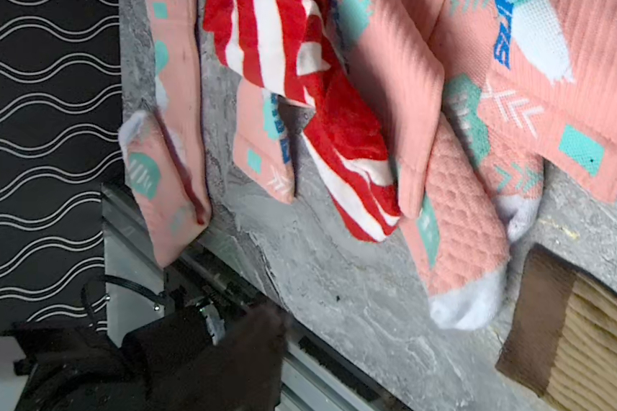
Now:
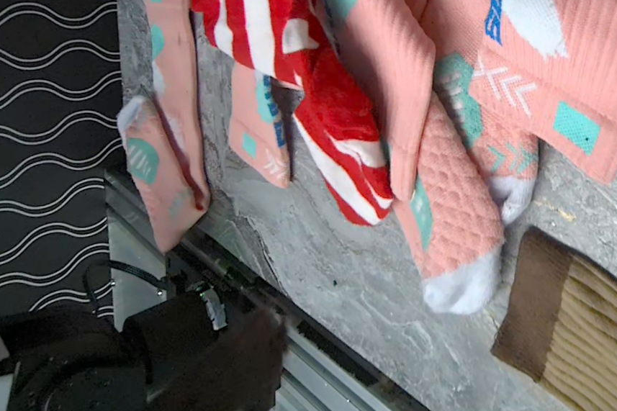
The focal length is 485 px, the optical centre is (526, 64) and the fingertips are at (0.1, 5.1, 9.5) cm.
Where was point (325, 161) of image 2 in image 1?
[333, 179]
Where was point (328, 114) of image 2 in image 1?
[340, 134]
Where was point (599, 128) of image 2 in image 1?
[603, 150]
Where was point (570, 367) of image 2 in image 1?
[573, 382]
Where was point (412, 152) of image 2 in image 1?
[421, 171]
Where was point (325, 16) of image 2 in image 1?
[335, 37]
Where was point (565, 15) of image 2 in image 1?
[572, 43]
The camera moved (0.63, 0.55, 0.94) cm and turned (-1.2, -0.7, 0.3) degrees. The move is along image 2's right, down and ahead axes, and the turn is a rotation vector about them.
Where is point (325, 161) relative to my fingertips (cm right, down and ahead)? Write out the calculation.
In image 1: (333, 179)
Lens distortion: small
Corrected for the turn = (333, 179) rotated by (1.2, 0.7, -0.3) degrees = (341, 169)
Disparity in x = 341 − 325 = 16 px
Pixels from centre = 341 − 526 = -185 px
Depth = (focal length × move right − pixels from centre × move ahead) ÷ disparity = (485 × 0.63 − (-185) × 0.94) ÷ 16 = (305.55 − (-173.9)) ÷ 16 = 479.45 ÷ 16 = 30.0 cm
Right of the camera ≈ -12.4 cm
Down from the camera ≈ 5.6 cm
From the fingertips = (right, down, depth) − fingertips = (-12.4, 5.6, 30.0) − (0.1, 5.1, 9.5) = (-12.5, 0.5, 20.5) cm
Is that point where the fingertips would close? no
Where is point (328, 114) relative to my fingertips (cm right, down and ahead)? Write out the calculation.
In image 1: (340, 134)
Lens distortion: small
Corrected for the turn = (340, 134) rotated by (1.2, 0.7, -0.3) degrees = (348, 124)
Disparity in x = 348 − 328 = 20 px
Pixels from centre = 348 − 526 = -178 px
Depth = (focal length × move right − pixels from centre × move ahead) ÷ disparity = (485 × 0.63 − (-178) × 0.94) ÷ 20 = (305.55 − (-167.32)) ÷ 20 = 472.87 ÷ 20 = 23.6 cm
Right of the camera = (x − centre x) × depth ÷ focal length = (328 − 526) × 23.6 ÷ 485 = -9.6 cm
Down from the camera = (y − centre y) × depth ÷ focal length = (114 − 64) × 23.6 ÷ 485 = 2.4 cm
From the fingertips = (right, down, depth) − fingertips = (-9.6, 2.4, 23.6) − (0.1, 5.1, 9.5) = (-9.7, -2.7, 14.1) cm
Is that point where the fingertips would close? no
